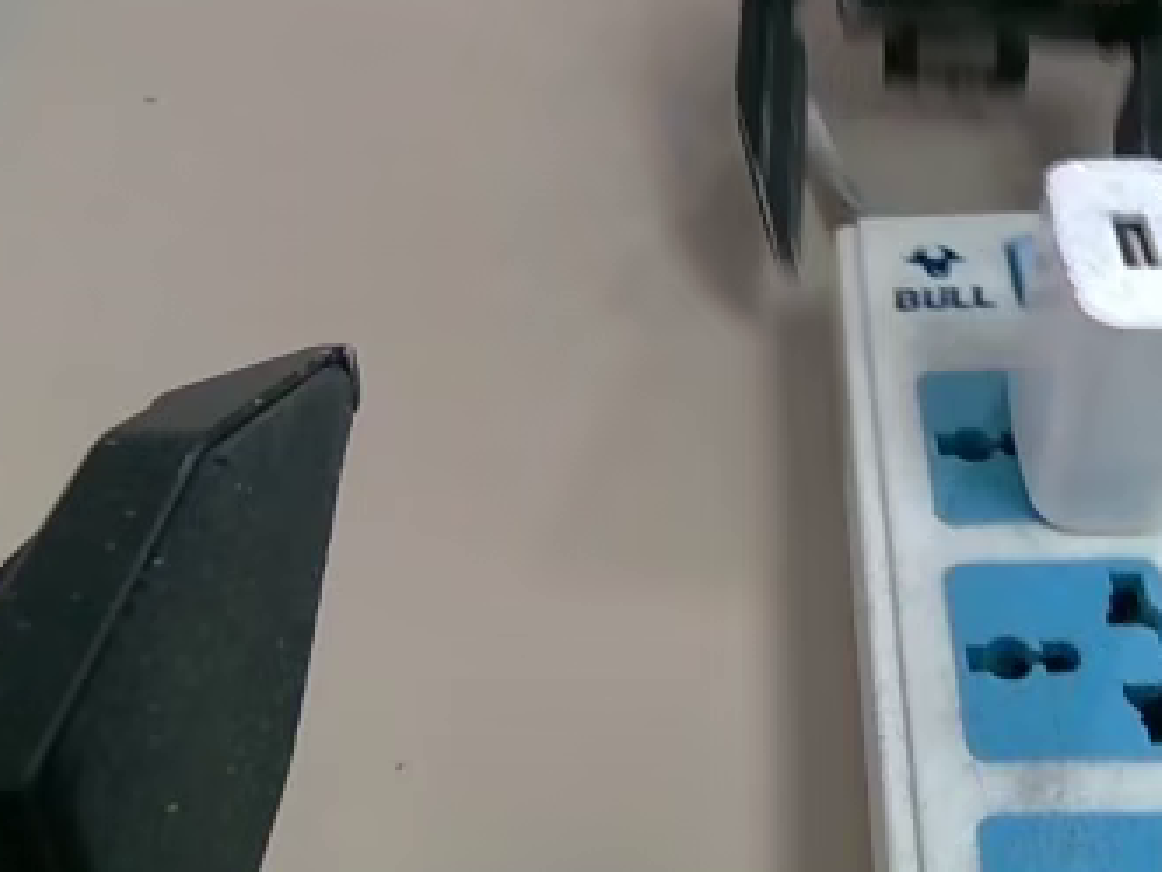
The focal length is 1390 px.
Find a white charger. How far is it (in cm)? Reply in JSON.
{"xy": [1132, 302], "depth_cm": 19.4}
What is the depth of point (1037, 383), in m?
0.216
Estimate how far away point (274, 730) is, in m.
0.084
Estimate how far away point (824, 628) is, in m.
0.234
